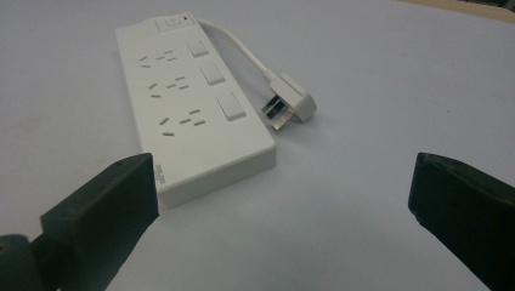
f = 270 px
1. If the picture were mirrored vertically, on which side of the power strip would the plug show up, left or right?
Right.
2. To move the view from the plug over to the power strip, should the frame pan left or right?
Left.
